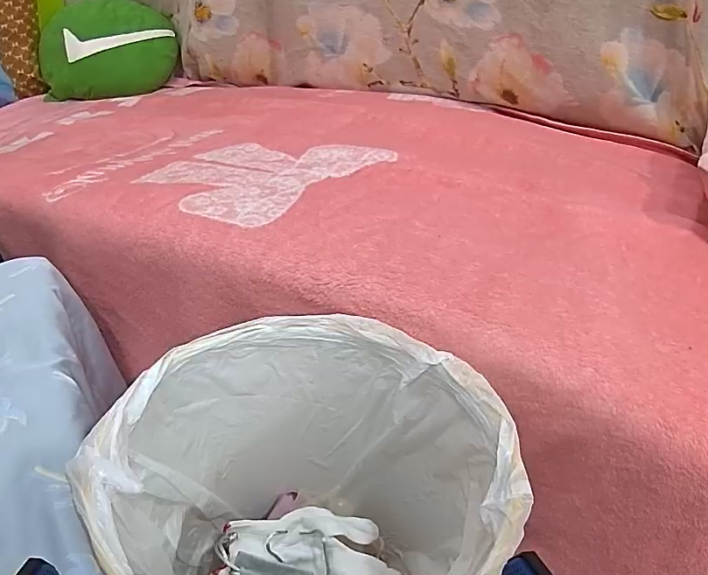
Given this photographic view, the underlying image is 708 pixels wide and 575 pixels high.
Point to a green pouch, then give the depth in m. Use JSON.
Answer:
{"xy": [108, 47], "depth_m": 1.134}

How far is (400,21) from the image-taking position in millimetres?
935

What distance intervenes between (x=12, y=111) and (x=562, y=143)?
114.0 cm

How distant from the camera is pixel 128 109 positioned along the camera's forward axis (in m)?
0.960

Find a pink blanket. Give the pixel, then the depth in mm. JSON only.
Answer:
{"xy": [454, 240], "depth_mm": 460}

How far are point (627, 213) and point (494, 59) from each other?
47.2 centimetres

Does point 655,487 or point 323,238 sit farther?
point 323,238

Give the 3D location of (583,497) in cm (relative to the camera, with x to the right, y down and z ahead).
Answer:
(15.7, 13.0, 32.0)

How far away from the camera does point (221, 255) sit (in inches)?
17.36

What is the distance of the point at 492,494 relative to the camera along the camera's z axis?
0.270m

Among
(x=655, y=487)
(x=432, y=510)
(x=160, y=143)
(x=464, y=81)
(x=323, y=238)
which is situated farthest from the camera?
(x=464, y=81)

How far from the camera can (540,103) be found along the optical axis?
0.887 m

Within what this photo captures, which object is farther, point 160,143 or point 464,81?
point 464,81

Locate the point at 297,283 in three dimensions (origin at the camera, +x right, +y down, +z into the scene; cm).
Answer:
(-4.2, -0.3, 40.8)

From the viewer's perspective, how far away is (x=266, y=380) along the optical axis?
390 millimetres

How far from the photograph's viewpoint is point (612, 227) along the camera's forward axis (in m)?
0.505

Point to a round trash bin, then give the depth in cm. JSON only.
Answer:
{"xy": [489, 459], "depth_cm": 30.1}

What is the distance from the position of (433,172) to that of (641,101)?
0.468 m

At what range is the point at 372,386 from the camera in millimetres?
385

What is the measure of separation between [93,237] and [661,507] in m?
0.553
